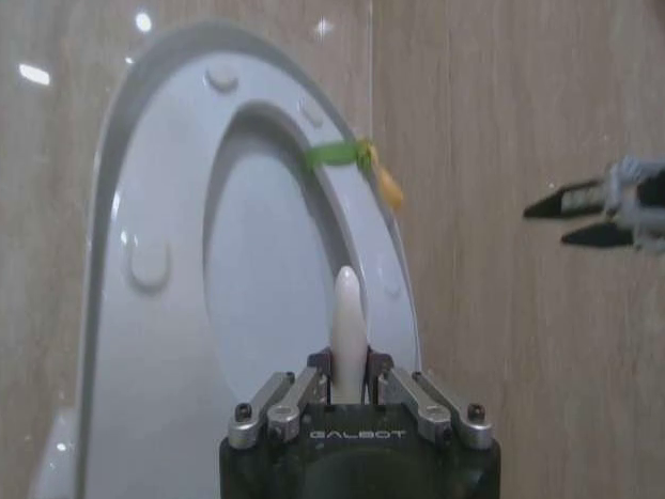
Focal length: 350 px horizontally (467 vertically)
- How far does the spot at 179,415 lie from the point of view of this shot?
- 0.261 m
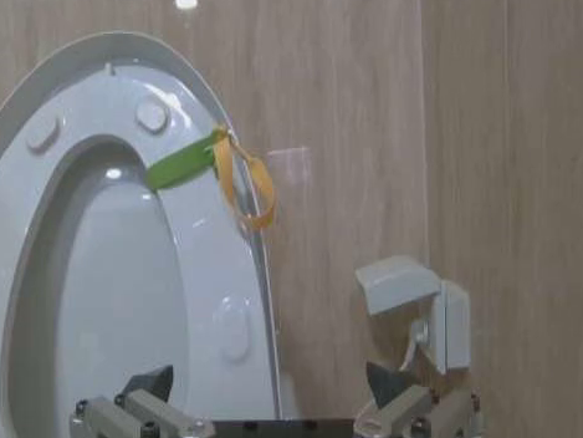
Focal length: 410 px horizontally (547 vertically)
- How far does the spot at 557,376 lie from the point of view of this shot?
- 0.476 m
